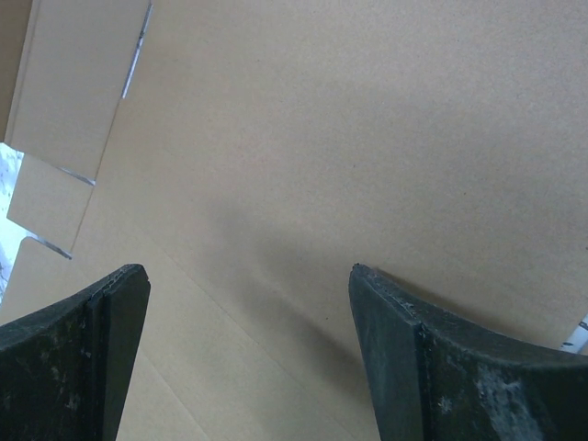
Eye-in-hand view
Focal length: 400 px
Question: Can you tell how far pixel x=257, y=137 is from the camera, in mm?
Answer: Around 186 mm.

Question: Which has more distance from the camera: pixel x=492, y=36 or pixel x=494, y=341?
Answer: Pixel x=492, y=36.

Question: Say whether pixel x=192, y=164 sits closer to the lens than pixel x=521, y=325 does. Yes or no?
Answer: No.

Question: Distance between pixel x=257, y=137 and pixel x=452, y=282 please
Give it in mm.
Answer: Around 104 mm.

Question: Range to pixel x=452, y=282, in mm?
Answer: Around 138 mm.

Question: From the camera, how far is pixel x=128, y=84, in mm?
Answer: Around 245 mm.

